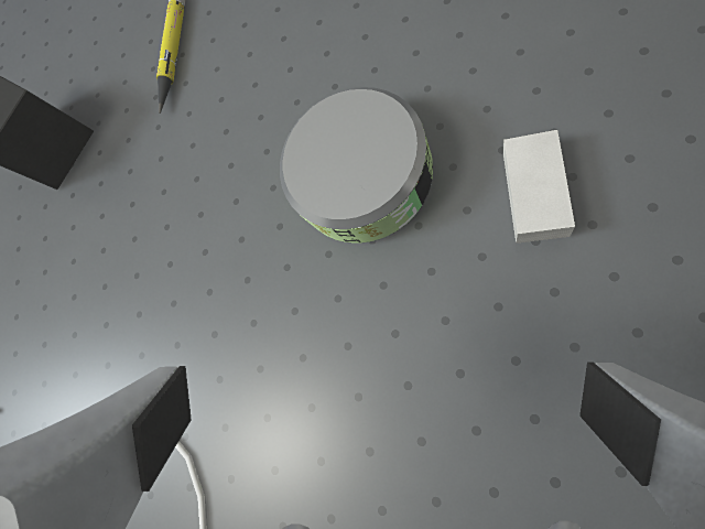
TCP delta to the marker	0.148 m to the left; 0.142 m up; 0.259 m forward
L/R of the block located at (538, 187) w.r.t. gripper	Right
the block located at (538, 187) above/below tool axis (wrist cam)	0.047 m up
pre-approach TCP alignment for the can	0.006 m to the left; 0.058 m up
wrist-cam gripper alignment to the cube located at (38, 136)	0.240 m to the left; 0.077 m up
